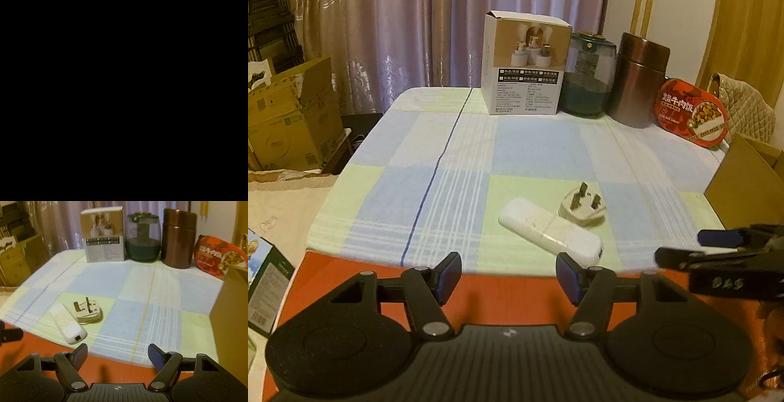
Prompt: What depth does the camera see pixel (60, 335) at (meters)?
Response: 0.236

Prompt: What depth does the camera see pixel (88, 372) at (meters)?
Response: 0.184

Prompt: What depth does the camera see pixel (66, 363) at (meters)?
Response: 0.073

